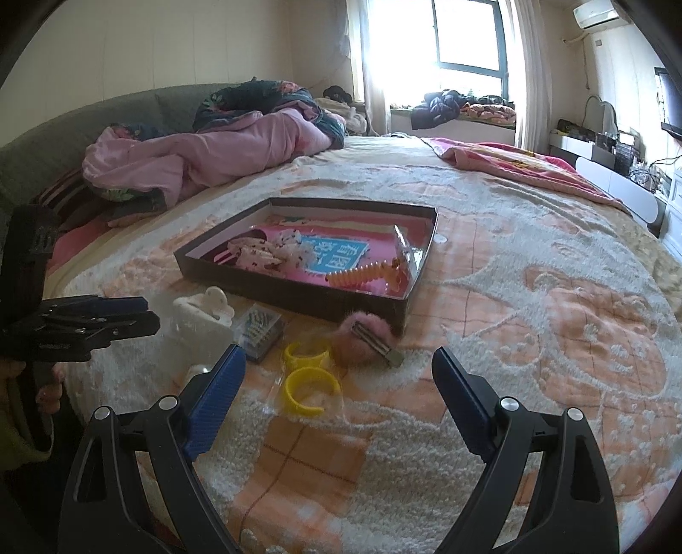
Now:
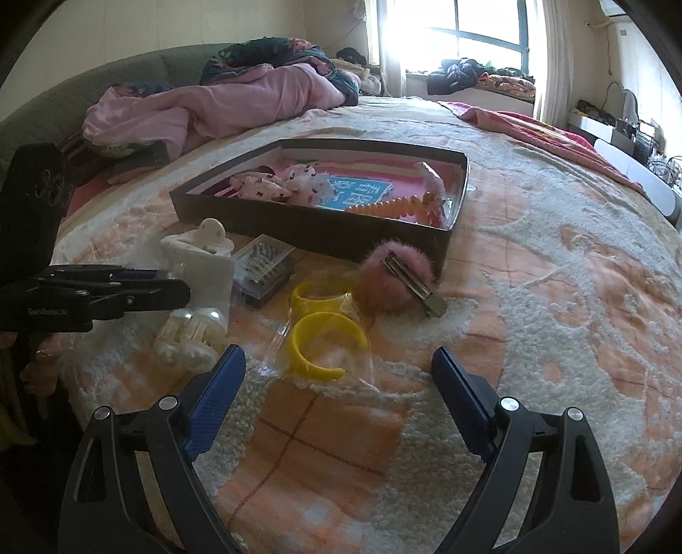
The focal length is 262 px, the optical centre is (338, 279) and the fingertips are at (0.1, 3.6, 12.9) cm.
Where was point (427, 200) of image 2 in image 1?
[395, 264]
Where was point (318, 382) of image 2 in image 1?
[305, 417]
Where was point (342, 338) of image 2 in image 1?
[322, 386]
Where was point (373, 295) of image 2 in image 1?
[344, 353]
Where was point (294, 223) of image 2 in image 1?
[284, 289]
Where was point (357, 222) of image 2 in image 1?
[333, 294]
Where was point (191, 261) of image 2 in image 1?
[200, 324]
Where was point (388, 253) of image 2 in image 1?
[354, 322]
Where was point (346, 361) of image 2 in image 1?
[325, 402]
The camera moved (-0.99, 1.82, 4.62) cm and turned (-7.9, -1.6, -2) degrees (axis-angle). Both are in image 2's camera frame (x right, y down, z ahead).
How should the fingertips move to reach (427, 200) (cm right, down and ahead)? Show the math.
In image 1: (395, 264)
Lens distortion: too large to triangulate
Depth by eye ≈ 20.2 cm
Right of the camera ≈ 7.4 cm
Down from the camera ≈ -6.6 cm
Offset = (right, down, depth) − fingertips = (7.4, -6.6, 20.2) − (0.1, 3.6, 12.9) = (7.3, -10.2, 7.3) cm
Would closing now pinch that exact spot? no
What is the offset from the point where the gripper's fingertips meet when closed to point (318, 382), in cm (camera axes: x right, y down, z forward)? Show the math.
In image 1: (305, 417)
Lens distortion: too large to triangulate
Depth by eye ≈ 11.4 cm
Right of the camera ≈ -0.9 cm
Down from the camera ≈ 4.7 cm
Offset = (right, down, depth) − fingertips = (-0.9, 4.7, 11.4) − (0.1, 3.6, 12.9) = (-1.0, 1.1, -1.5) cm
Would closing now pinch that exact spot? yes
